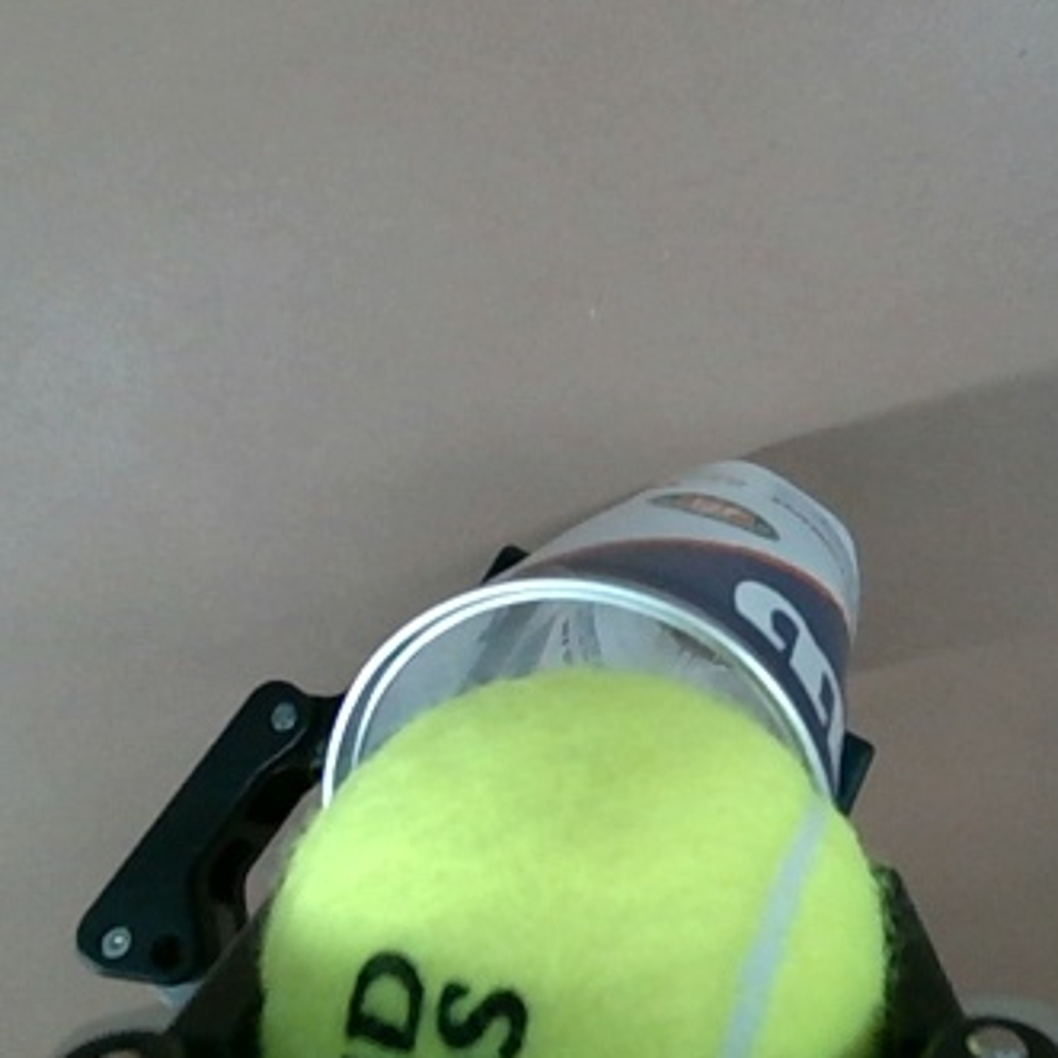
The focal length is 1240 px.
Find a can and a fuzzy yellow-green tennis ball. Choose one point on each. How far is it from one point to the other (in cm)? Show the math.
Can: pixel (711, 583), depth ≈ 19.2 cm
Fuzzy yellow-green tennis ball: pixel (576, 950), depth ≈ 10.7 cm
Difference in the image plane ≈ 2.8 cm
Depth difference = 19.2 − 10.7 = 8.5 cm
Straight-line distance = √(difference in the image plane² + depth difference²) = √(2.8² + 8.5²) = 8.9 cm
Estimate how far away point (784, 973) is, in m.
0.111
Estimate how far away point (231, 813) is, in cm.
25.9
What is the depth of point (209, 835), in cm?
25.7
